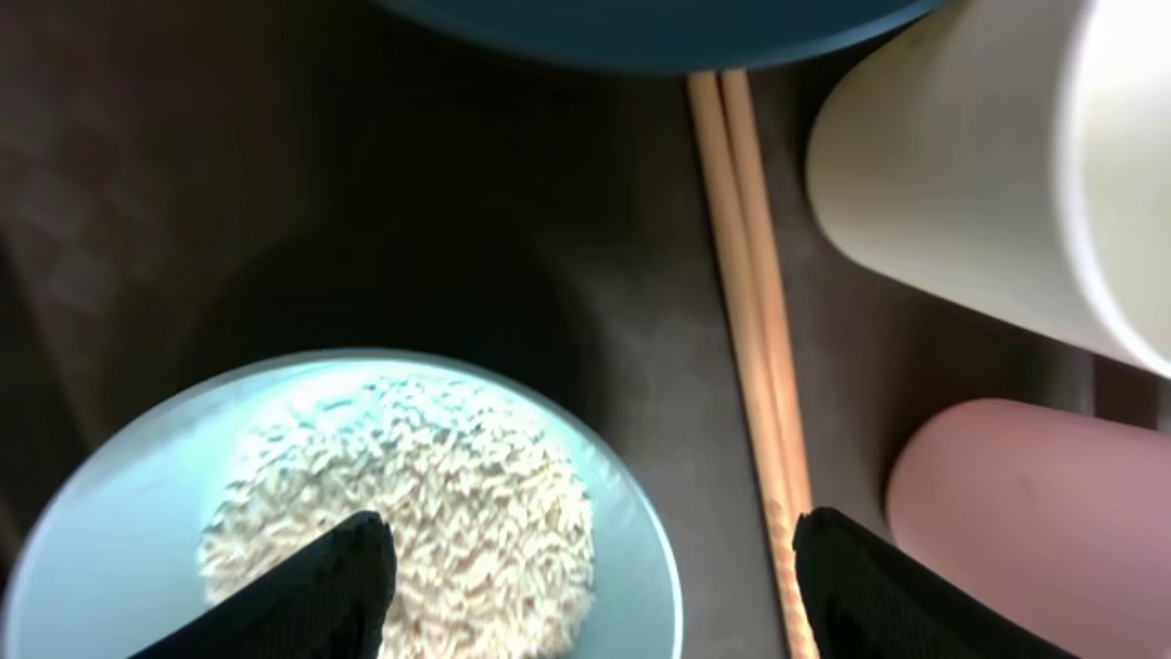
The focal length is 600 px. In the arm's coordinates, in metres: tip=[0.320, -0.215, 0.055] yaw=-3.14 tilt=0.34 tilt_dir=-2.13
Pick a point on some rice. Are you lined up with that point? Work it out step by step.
Rice: at (421, 451)
Where the gripper would land: (547, 432)
Offset right in the picture ≈ -0.031 m
Offset up in the picture ≈ -0.004 m
Picture right, in the arm's axes = (cos(yaw), sin(yaw)) = (cos(-3.14), sin(-3.14)) = (-1.000, -0.002)
Picture up, in the arm's axes = (-sin(yaw), cos(yaw)) = (0.002, -1.000)
Move = offset right * picture right + offset up * picture up = -0.031 * (-1.000, -0.002) + (-0.004) * (0.002, -1.000) = (0.031, 0.004) m
New position = tip + move = (0.320, -0.215) + (0.031, 0.004) = (0.351, -0.211) m
Distance to move = sqrt(0.031^2 + 0.004^2) = 0.031 m
Lined up (within 0.02 m)? 0.031 >= 0.02, so no
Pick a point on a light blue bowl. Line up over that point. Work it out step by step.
Light blue bowl: at (107, 583)
Where the gripper would land: (547, 432)
Offset right in the picture ≈ -0.088 m
Offset up in the picture ≈ -0.019 m
Picture right, in the arm's axes = (cos(yaw), sin(yaw)) = (cos(-3.14), sin(-3.14)) = (-1.000, -0.002)
Picture up, in the arm's axes = (-sin(yaw), cos(yaw)) = (0.002, -1.000)
Move = offset right * picture right + offset up * picture up = -0.088 * (-1.000, -0.002) + (-0.019) * (0.002, -1.000) = (0.088, 0.019) m
New position = tip + move = (0.320, -0.215) + (0.088, 0.019) = (0.408, -0.196) m
Distance to move = sqrt(0.088^2 + 0.019^2) = 0.090 m
Lined up to begin with (within 0.02 m)? 0.090 >= 0.02, so no
